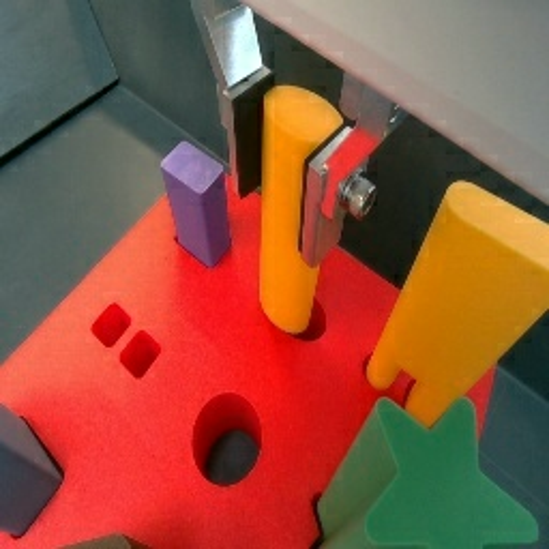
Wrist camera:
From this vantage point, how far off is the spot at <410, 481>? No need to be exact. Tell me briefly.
Roughly 69 millimeters.

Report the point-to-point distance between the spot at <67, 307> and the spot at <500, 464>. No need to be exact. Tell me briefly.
About 285 millimeters, straight-line.

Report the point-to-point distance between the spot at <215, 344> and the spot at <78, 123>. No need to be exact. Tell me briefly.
Roughly 289 millimeters in a straight line.

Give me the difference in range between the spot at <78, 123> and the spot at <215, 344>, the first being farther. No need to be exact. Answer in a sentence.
That's about 168 millimeters.

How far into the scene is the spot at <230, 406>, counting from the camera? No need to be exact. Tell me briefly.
Approximately 194 millimeters.

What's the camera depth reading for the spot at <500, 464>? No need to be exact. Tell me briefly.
215 millimeters.

